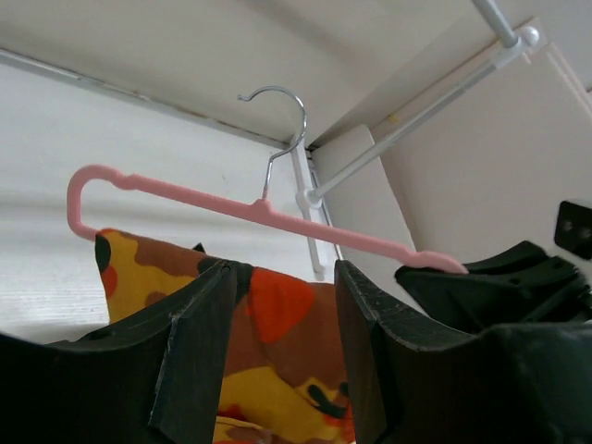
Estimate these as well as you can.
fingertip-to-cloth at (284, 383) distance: 15 centimetres
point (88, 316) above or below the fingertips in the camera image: below
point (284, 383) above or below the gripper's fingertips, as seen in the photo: below
